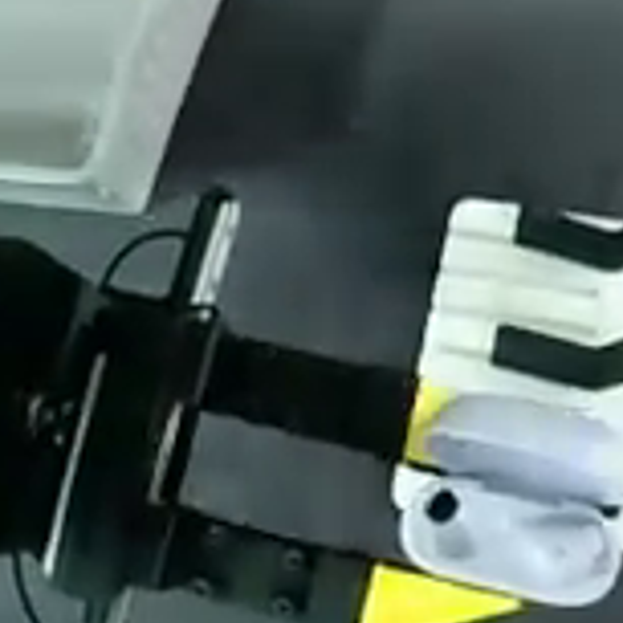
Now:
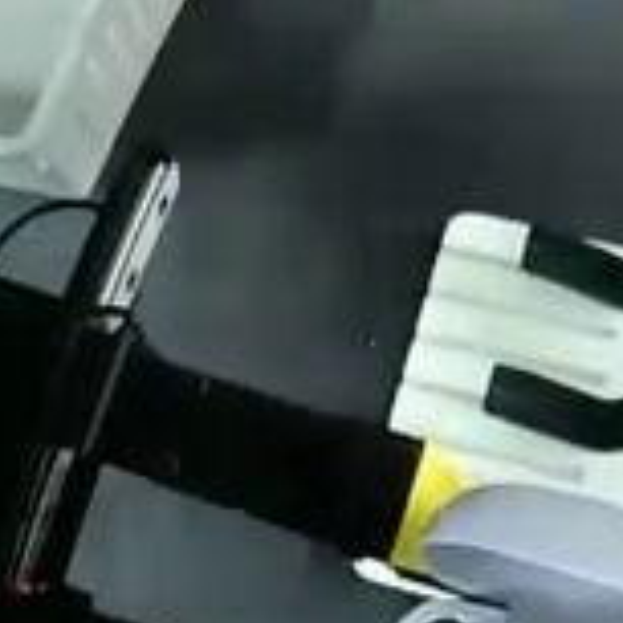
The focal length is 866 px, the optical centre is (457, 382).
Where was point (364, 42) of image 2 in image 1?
[368, 59]
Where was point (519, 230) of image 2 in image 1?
[511, 210]
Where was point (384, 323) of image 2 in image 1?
[406, 297]
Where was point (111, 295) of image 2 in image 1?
[201, 295]
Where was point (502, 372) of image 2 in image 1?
[505, 331]
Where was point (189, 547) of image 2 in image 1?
[255, 500]
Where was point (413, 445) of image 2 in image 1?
[414, 378]
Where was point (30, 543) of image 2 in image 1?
[158, 469]
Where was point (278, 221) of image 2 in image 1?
[309, 221]
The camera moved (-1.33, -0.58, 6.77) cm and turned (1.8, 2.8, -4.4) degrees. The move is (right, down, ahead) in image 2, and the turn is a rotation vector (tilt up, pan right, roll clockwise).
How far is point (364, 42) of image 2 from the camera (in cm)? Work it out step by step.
In image 1: (368, 59)
Lens distortion: too large to triangulate
Depth by eye ≈ 40.5 cm
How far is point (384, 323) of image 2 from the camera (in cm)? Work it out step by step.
In image 1: (406, 297)
Lens distortion: small
With the camera's turn undone = (406, 297) rotated by (-1.8, -2.8, 4.4) degrees = (369, 319)
Disparity in x = 369 − 384 = -15 px
Pixels from centre = 369 − 457 = -88 px
Depth = (focal length × move right − pixels from centre × move ahead) / disparity = (866 × (-1.33) − (-88) × 6.77) / (-15) = (-1151.78 − (-595.76)) / (-15) = -556.02 / (-15) = 37.1 cm
